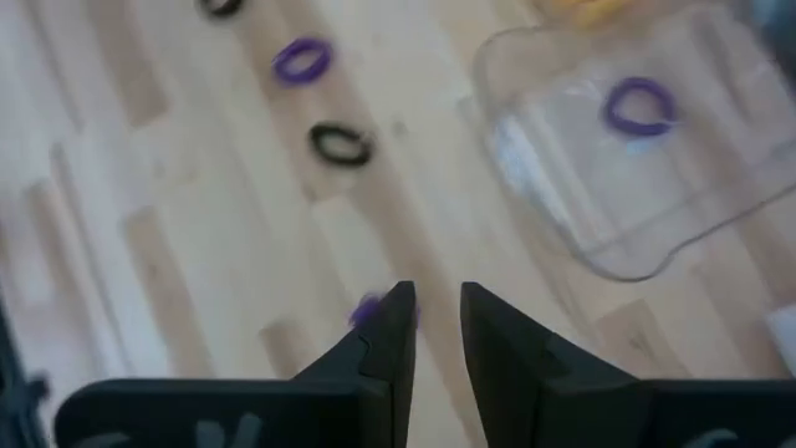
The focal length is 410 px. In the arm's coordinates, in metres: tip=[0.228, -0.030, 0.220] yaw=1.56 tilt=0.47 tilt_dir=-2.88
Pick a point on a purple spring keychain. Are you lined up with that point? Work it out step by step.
Purple spring keychain: at (307, 45)
Where the gripper would land: (452, 276)
Error right in the picture ≈ -0.130 m
Error up in the picture ≈ 0.209 m
Picture right, in the arm's axes = (cos(yaw), sin(yaw)) = (cos(1.56), sin(1.56)) = (0.011, 1.000)
Picture up, in the arm's axes = (-sin(yaw), cos(yaw)) = (-1.000, 0.011)
Move = error right × picture right + error up × picture up = -0.130 × (0.011, 1.000) + 0.209 × (-1.000, 0.011) = (-0.210, -0.128) m
Target = tip + move = (0.228, -0.030) + (-0.210, -0.128) = (0.018, -0.158) m
Length of the move = √((-0.210)² + (-0.128)²) = 0.246 m
Lined up (within 0.02 m)? 0.246 ≥ 0.02, so no
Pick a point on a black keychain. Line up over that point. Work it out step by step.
Black keychain: at (327, 130)
Where the gripper would land: (452, 276)
Error right in the picture ≈ -0.109 m
Error up in the picture ≈ 0.128 m
Picture right, in the arm's axes = (cos(yaw), sin(yaw)) = (cos(1.56), sin(1.56)) = (0.011, 1.000)
Picture up, in the arm's axes = (-sin(yaw), cos(yaw)) = (-1.000, 0.011)
Move = error right × picture right + error up × picture up = -0.109 × (0.011, 1.000) + 0.128 × (-1.000, 0.011) = (-0.129, -0.108) m
Target = tip + move = (0.228, -0.030) + (-0.129, -0.108) = (0.099, -0.138) m
Length of the move = √((-0.129)² + (-0.108)²) = 0.168 m
Lined up to begin with (within 0.02 m)? 0.168 ≥ 0.02, so no
